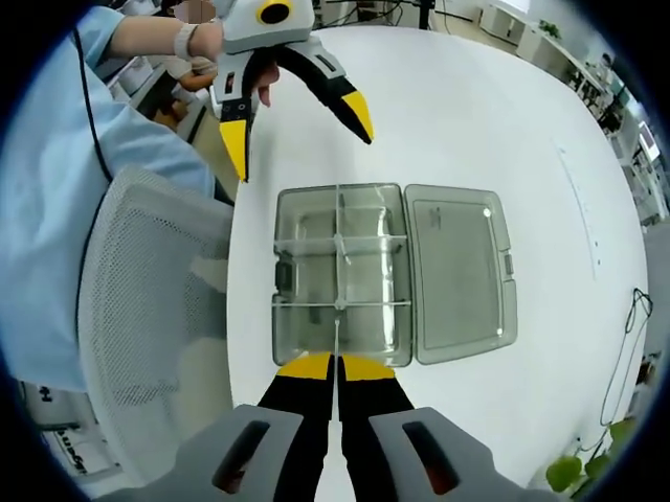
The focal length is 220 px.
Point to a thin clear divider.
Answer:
[336, 337]

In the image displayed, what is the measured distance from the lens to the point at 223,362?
247 millimetres

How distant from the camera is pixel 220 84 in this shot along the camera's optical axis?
0.388ft

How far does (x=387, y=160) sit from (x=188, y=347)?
340 mm

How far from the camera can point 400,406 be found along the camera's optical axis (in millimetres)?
60

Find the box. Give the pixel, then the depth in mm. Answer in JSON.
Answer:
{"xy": [305, 345], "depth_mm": 209}

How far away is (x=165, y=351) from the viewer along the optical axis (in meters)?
0.18

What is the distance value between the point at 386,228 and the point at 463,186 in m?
0.12

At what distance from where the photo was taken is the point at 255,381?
0.680 ft

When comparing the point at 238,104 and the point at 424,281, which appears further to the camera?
the point at 424,281

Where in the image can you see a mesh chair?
(146, 315)

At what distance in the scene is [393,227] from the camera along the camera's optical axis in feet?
0.72

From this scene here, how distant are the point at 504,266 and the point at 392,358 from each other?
0.486 feet

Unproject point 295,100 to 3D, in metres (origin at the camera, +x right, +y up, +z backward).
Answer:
(-0.066, 0.254, -0.295)

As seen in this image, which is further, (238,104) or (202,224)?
(202,224)

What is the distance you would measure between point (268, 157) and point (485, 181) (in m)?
0.29

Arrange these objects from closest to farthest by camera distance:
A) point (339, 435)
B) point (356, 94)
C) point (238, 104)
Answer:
point (238, 104) < point (356, 94) < point (339, 435)

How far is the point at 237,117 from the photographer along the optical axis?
12.6cm

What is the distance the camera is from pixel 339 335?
0.21m

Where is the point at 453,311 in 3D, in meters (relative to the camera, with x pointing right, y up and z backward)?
(0.108, -0.051, -0.178)
